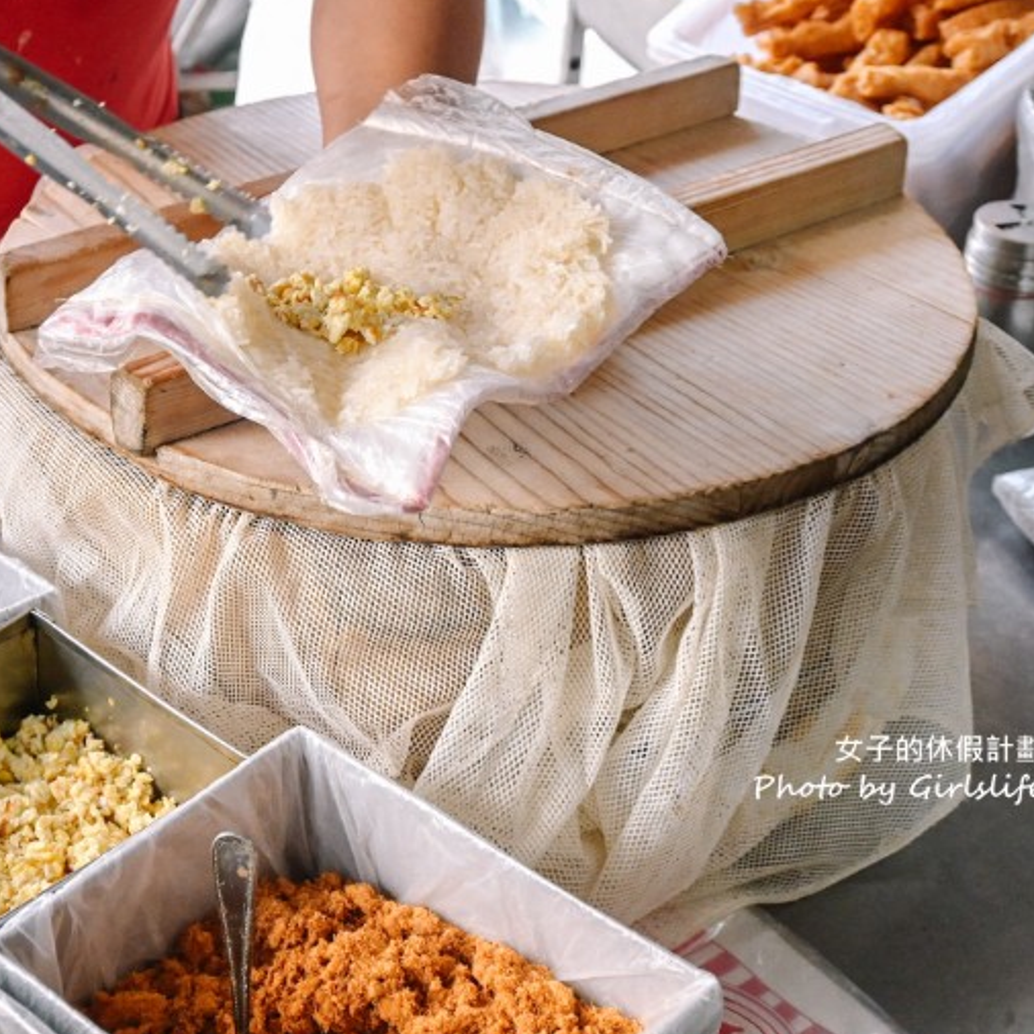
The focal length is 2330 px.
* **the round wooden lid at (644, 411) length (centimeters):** 41.0
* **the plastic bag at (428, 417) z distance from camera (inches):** 37.2
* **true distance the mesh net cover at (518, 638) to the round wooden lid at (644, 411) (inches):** 4.9
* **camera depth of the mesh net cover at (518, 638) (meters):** 0.955
